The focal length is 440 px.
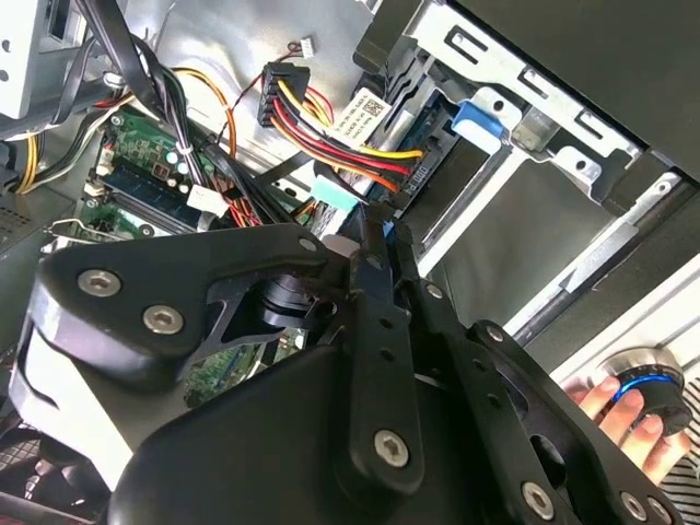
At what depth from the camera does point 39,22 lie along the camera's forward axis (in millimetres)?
134

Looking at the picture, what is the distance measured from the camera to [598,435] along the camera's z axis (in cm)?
9.4

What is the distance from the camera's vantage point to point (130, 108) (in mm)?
293

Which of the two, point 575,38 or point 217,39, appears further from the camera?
point 217,39

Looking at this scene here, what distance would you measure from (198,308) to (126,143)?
0.273 m

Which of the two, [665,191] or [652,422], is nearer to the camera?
[665,191]

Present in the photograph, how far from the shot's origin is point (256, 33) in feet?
0.898

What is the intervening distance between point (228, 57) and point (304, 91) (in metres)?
0.154

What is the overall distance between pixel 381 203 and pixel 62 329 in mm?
113

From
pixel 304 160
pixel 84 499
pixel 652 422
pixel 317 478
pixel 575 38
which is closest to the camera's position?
pixel 317 478

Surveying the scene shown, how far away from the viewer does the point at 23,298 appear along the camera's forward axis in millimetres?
330

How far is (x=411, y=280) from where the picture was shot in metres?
0.129

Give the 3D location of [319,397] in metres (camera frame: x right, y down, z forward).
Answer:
(-0.005, 0.023, 0.074)

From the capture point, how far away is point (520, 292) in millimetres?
213

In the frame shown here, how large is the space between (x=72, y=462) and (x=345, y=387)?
34.3 cm

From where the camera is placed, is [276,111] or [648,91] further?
[276,111]

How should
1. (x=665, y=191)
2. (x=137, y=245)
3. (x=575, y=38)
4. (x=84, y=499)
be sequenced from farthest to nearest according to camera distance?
(x=84, y=499)
(x=665, y=191)
(x=575, y=38)
(x=137, y=245)

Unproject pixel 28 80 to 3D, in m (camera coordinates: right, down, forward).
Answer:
(-0.106, -0.060, 0.143)

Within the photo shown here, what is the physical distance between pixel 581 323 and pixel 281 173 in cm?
18.3

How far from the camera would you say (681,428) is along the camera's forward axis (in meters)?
0.363

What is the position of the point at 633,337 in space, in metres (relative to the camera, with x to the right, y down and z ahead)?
(0.253, 0.068, 0.381)

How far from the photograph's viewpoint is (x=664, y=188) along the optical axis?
0.138 metres

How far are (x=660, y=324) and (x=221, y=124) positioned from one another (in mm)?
395
